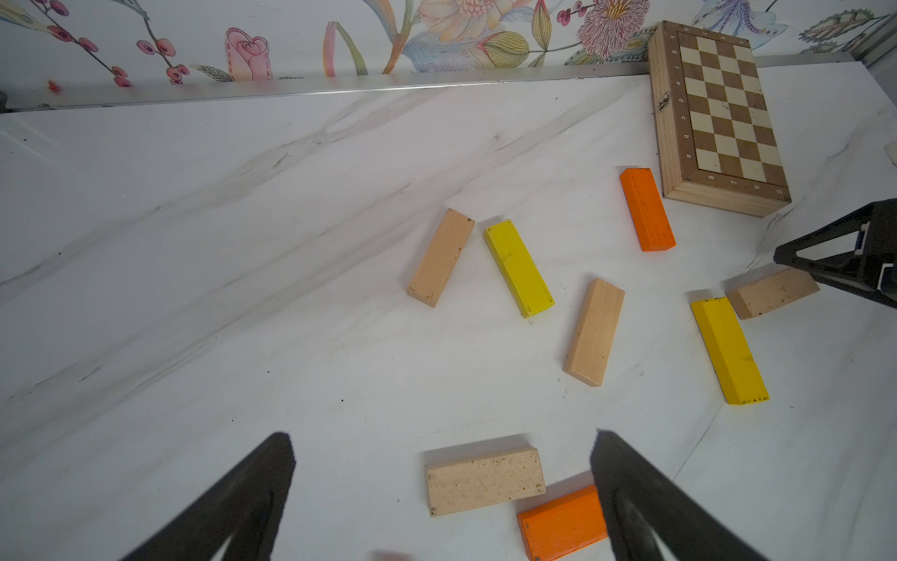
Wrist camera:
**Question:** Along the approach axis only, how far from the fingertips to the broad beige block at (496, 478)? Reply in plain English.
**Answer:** Only counting the approach direction, the broad beige block at (496, 478) is forward of the fingertip plane by 8.4cm.

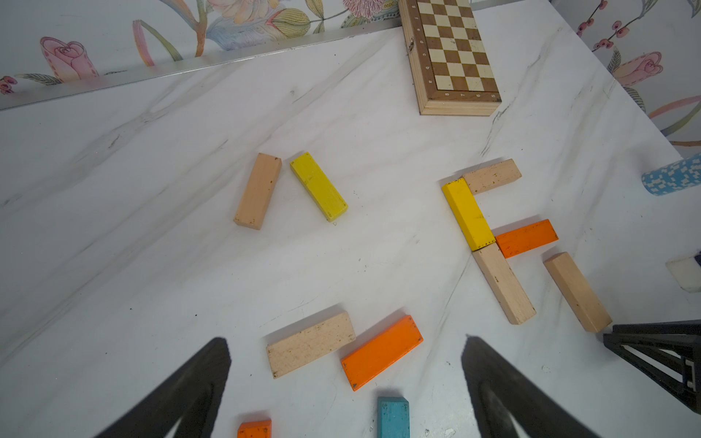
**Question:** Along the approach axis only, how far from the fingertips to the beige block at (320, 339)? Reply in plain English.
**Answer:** Only counting the approach direction, the beige block at (320, 339) is forward of the fingertip plane by 11.0cm.

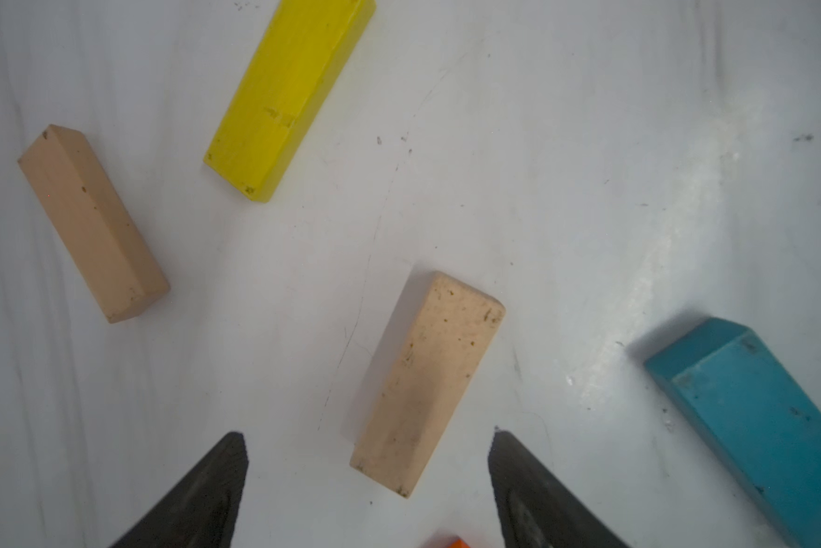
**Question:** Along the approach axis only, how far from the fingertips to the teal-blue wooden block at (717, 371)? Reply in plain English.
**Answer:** Only counting the approach direction, the teal-blue wooden block at (717, 371) is forward of the fingertip plane by 1.8cm.

